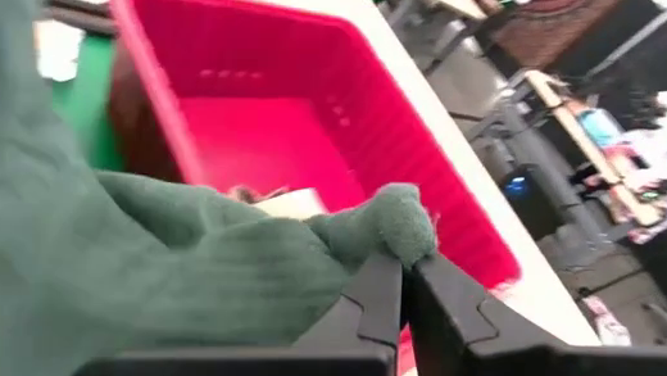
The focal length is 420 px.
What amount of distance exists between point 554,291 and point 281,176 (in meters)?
0.799

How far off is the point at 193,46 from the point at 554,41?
14.389 feet

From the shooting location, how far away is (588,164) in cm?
283.9

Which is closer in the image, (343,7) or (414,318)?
(414,318)

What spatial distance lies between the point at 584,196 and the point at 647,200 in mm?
373

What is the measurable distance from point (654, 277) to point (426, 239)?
3416 millimetres

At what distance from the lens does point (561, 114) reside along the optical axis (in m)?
2.688

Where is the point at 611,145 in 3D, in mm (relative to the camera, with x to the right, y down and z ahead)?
(1864, -284, 2657)

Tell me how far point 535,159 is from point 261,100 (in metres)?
2.550

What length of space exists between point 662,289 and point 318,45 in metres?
3.062

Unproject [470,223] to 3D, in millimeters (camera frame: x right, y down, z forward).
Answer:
(219, 57, 648)

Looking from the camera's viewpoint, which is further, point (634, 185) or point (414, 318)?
point (634, 185)

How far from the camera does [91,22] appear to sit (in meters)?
0.710

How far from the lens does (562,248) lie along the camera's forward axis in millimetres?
2721

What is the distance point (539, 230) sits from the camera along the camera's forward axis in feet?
8.824

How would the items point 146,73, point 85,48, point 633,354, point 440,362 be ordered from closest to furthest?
point 633,354 < point 440,362 < point 146,73 < point 85,48

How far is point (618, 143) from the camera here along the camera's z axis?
263.9cm

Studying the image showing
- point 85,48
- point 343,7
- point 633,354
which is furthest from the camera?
point 343,7

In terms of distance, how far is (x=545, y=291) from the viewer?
1024 mm

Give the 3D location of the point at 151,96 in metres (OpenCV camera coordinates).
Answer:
(-0.193, -0.097, 0.458)

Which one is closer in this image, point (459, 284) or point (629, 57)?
point (459, 284)

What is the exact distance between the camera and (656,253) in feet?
8.720

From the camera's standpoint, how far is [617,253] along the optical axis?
2.835m
